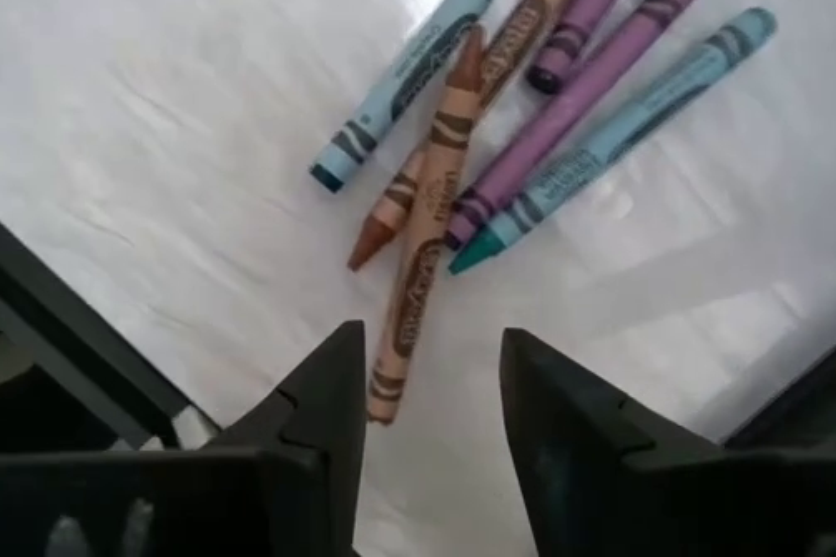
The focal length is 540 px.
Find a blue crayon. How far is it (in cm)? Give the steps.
Pixel: (742, 35)
Edge pixels: (450, 268), (770, 13)
Size in the image = √((770 - 450)² + (268 - 13)²) = 409 px
Actual size ≈ 9.2 cm
Distance from the camera = focal length · actual size / size in the image = 540 · 9.2 / 409 = 12.1 cm
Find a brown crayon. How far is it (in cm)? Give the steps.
Pixel: (457, 110)
Edge pixels: (375, 421), (478, 27)
Size in the image = √((478 - 375)² + (421 - 27)²) = 407 px
Actual size ≈ 9.1 cm
Distance from the camera = focal length · actual size / size in the image = 540 · 9.1 / 407 = 12.1 cm
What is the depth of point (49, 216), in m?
0.122
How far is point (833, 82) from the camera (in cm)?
12.9
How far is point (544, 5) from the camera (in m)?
0.117
